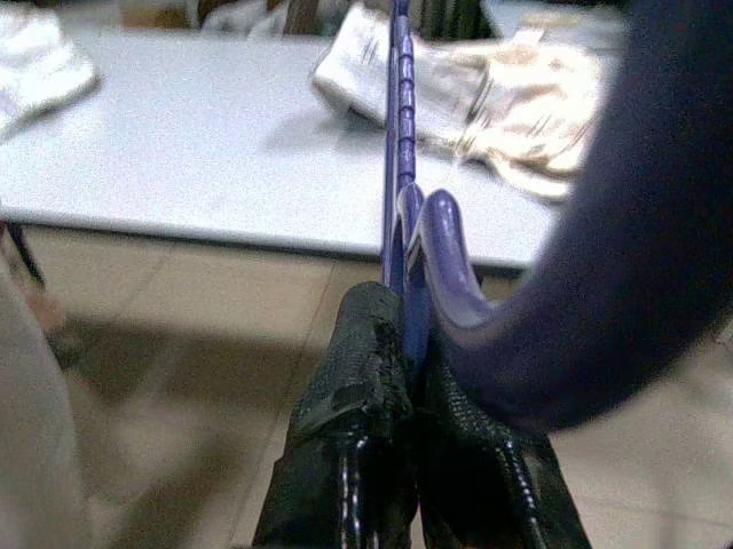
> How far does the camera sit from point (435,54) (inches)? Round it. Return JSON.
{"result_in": 18}
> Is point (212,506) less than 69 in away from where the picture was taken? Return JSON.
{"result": true}
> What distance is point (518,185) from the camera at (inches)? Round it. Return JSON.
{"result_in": 16}
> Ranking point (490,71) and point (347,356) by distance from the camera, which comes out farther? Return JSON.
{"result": "point (490,71)"}
